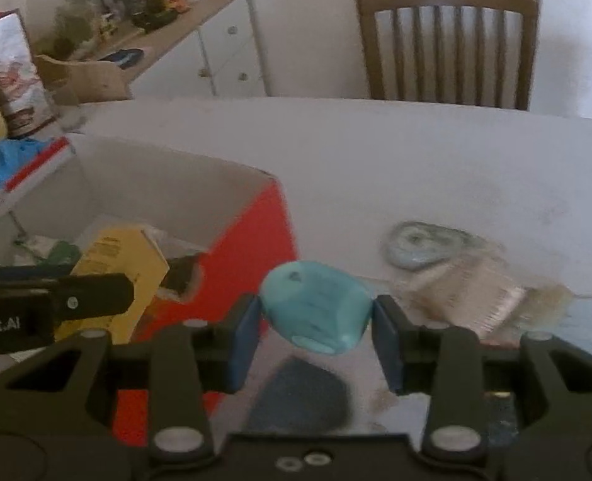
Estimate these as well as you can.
What's the range from the camera to the point at (298, 391)? Tell me briefly.
I'd say 0.293 m.
Can you see the white table? Answer yes or no.
yes
Locate a wooden chair with one point.
(444, 43)
Locate a teal rounded case with one point.
(316, 313)
Is there a grey-green oval pouch in view? Answer yes or no.
yes
